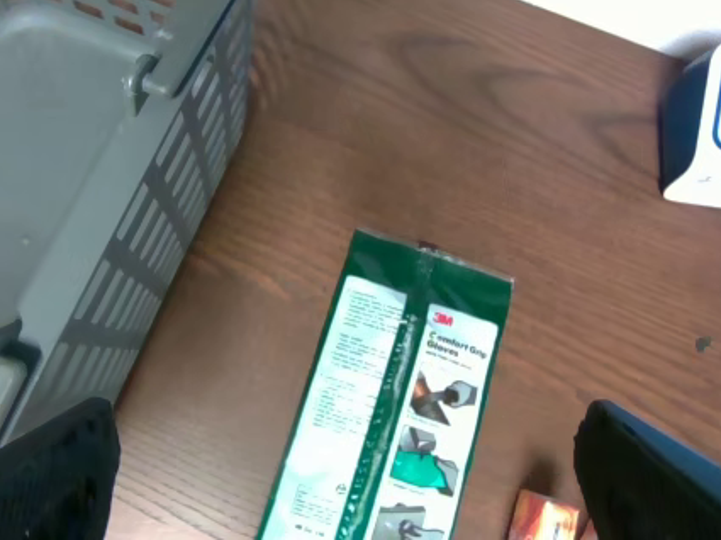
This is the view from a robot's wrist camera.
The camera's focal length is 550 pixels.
1. Estimate how far the green packet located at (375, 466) sits to the left or right of the gripper tips. (in cm)
Probably 2.4 centimeters right.
2. Homework: given the wrist camera view, must the robot's hand move up or down to point directly at the green packet?
Needs to go down.
3. Still short of the green packet after the jaws advance 40 centimeters straight ahead? Yes or no?
No
